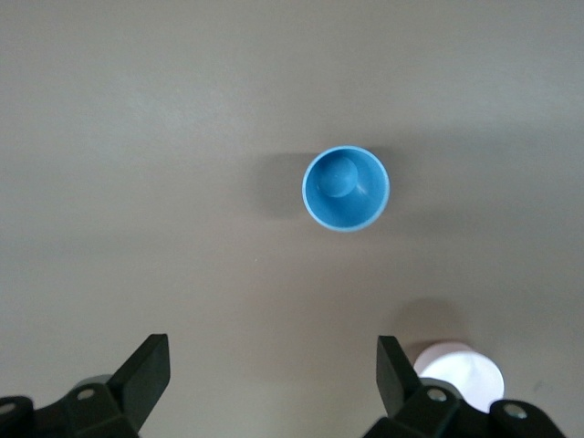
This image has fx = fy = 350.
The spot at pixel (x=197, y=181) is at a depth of four hundred thirty-nine millimetres.
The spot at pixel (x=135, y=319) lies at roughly four hundred eighty-seven millimetres from the camera.
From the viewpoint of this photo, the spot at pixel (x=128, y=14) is three hundred ninety-two millimetres away.
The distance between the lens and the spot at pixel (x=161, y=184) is four hundred forty millimetres.
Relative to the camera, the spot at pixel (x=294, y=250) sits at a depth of four hundred sixty-one millimetres.
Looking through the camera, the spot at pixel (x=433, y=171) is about four hundred thirty-four millimetres away.
